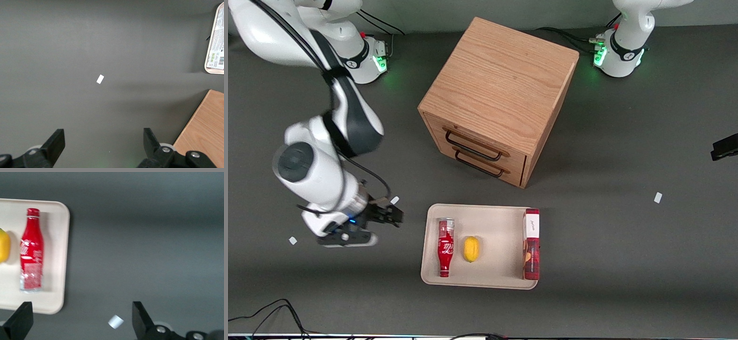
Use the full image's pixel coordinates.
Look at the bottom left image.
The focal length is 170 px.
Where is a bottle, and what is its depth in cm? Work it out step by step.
Pixel: (31, 251)
Edges: (32, 208), (32, 290)
Apparent size = 290 − 208 = 82 px
Actual size ≈ 18.3 cm
Depth = focal length × actual size ÷ apparent size = 170 × 18.3 ÷ 82 = 37.9 cm
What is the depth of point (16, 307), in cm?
41.1
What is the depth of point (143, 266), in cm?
39.6
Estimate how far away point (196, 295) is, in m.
0.39
